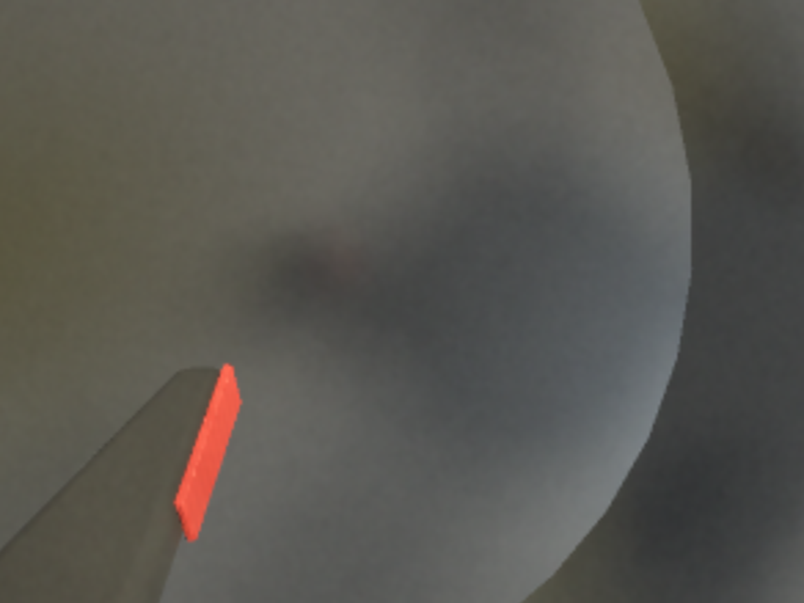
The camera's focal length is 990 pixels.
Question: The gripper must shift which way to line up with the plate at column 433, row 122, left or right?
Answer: Left.

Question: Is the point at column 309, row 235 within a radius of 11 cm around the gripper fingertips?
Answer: Yes.

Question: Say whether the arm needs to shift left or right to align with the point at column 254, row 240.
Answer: Left.

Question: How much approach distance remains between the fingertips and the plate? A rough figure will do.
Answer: 4 cm.

